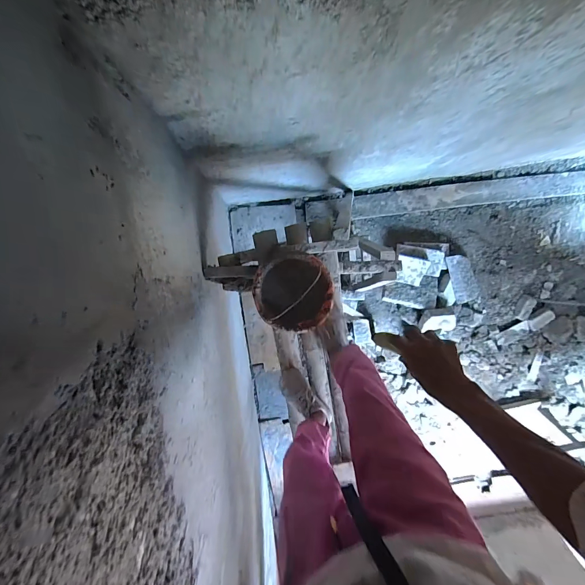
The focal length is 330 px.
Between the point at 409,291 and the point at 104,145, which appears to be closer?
the point at 104,145

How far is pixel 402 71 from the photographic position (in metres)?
0.901

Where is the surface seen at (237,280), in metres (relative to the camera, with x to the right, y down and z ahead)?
(-0.226, -0.051, 1.339)

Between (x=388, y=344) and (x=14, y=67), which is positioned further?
(x=388, y=344)

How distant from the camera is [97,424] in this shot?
51.0cm

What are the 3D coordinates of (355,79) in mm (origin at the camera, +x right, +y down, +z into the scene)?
(172, -584, 895)

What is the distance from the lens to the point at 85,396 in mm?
492

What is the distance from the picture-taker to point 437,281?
8.768 feet

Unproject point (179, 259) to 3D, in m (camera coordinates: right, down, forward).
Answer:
(-0.342, -0.099, 0.990)

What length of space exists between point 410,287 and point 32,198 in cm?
257.7

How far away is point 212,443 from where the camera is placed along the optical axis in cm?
109.3

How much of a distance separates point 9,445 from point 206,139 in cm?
107.9

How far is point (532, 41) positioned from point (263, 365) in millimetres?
2410

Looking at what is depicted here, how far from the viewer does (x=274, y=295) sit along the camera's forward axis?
128.2 cm

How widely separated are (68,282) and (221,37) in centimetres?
56.2

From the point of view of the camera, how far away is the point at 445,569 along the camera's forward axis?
1.315ft

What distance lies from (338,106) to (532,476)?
1.088 m

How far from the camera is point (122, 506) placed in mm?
553

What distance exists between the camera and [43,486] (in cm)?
39.6

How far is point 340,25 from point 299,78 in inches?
7.74

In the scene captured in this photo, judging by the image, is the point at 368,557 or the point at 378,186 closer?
the point at 368,557

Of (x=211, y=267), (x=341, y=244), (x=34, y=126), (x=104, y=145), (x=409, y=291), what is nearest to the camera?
(x=34, y=126)

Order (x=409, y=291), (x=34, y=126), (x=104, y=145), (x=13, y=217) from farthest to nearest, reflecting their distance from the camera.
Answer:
(x=409, y=291) > (x=104, y=145) > (x=34, y=126) > (x=13, y=217)
